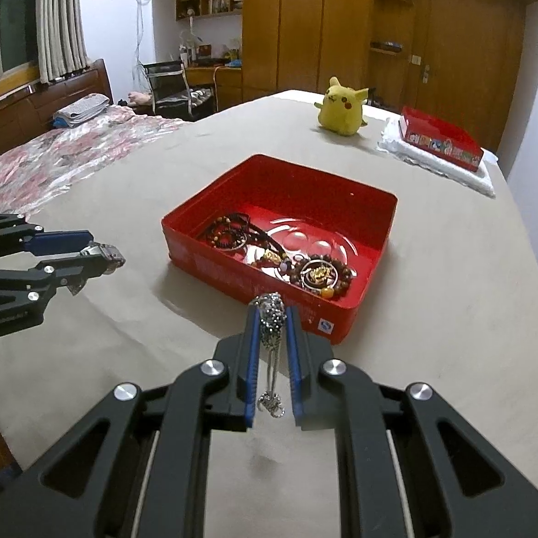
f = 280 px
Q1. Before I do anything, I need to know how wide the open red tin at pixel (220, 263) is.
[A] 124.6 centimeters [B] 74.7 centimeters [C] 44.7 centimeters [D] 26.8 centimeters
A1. D

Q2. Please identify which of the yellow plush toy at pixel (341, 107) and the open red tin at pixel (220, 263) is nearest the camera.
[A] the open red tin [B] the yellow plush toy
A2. A

